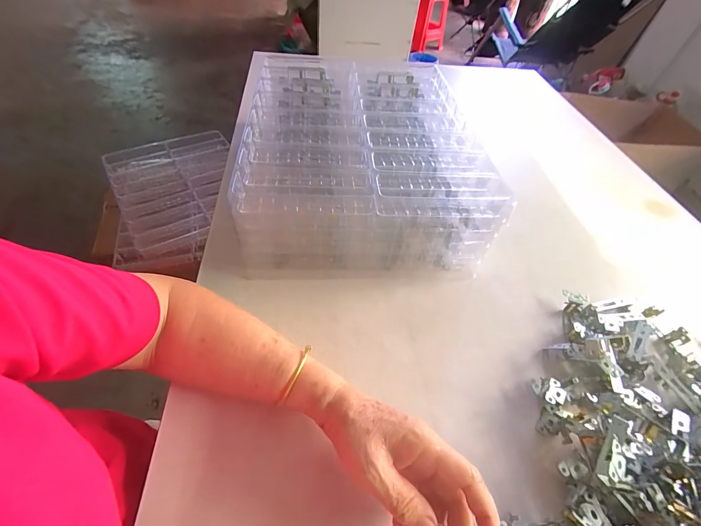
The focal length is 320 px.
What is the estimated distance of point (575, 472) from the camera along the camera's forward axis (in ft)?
1.029

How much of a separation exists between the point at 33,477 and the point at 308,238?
30.4cm

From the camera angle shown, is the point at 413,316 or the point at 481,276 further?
the point at 481,276

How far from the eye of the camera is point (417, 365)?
1.276 feet

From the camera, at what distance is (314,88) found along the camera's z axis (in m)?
0.609

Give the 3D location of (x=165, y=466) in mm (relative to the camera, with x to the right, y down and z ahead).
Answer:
(-174, 191, 303)

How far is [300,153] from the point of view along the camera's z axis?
0.469 meters

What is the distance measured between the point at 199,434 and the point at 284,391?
10.4 centimetres

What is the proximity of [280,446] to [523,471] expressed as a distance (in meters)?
0.253

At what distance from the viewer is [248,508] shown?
0.974 feet

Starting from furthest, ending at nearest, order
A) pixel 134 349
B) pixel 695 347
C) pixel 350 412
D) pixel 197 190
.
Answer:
pixel 197 190, pixel 695 347, pixel 134 349, pixel 350 412

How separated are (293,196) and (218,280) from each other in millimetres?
159

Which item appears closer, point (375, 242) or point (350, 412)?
point (350, 412)

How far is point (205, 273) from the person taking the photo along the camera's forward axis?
17.64 inches

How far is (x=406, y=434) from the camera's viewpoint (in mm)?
257

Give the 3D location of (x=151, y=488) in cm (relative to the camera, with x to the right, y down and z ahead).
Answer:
(-18.1, 20.4, 29.2)

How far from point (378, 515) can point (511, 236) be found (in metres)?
0.467

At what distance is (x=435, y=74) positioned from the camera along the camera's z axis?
2.122ft

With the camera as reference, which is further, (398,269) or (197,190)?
(197,190)

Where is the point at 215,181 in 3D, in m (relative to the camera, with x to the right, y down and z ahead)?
(-0.382, -0.231, 0.915)

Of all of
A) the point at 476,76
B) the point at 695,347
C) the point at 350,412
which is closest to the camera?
the point at 350,412

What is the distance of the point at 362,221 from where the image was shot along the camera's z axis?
1.308 ft

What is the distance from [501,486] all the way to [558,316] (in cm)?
24.5
